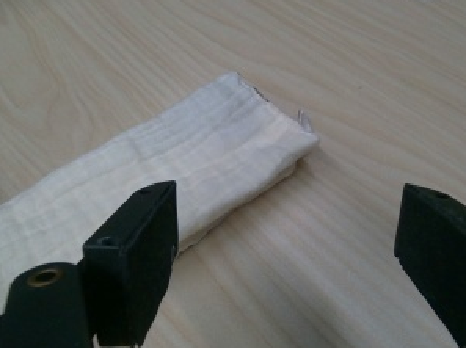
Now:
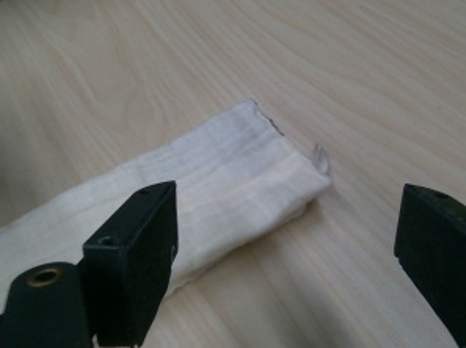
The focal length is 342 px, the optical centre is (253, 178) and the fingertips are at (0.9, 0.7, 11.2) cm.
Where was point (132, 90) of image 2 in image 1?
[54, 93]
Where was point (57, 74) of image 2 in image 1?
out of view
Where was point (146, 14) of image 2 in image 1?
[64, 16]
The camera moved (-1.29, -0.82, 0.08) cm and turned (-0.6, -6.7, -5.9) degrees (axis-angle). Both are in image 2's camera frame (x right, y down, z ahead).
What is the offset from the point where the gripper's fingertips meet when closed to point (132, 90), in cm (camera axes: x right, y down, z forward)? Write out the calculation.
In image 1: (54, 93)
Lens distortion: small
With the camera's turn undone = (54, 93) rotated by (0.6, 6.7, 5.9) degrees = (113, 77)
Shift in x = 113 - 132 = -19 px
Pixels from centre = 113 - 253 = -140 px
Depth = (focal length * move right - pixels from centre * move ahead) / shift = (342 * (-1.29) - (-140) * 0.08) / (-19) = (-441.18 - (-11.2)) / (-19) = -429.98 / (-19) = 22.6 cm
Right of the camera = (x - centre x) * depth / focal length = (132 - 253) * 22.6 / 342 = -8.0 cm
Down from the camera = (y - centre y) * depth / focal length = (90 - 178) * 22.6 / 342 = -5.8 cm
Offset = (right, down, depth) - fingertips = (-8.0, -5.8, 22.6) - (0.9, 0.7, 11.2) = (-8.9, -6.5, 11.4) cm
Between the fingers? no
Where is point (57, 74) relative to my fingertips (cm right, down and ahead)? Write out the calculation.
In image 1: out of view, so can't triangulate
Estimated depth ~ 23.1 cm
Right of the camera ~ -13.4 cm
Down from the camera ~ -7.1 cm
Offset = (right, down, depth) - fingertips = (-13.4, -7.1, 23.1) - (0.9, 0.7, 11.2) = (-14.3, -7.8, 11.9) cm
Between the fingers? no
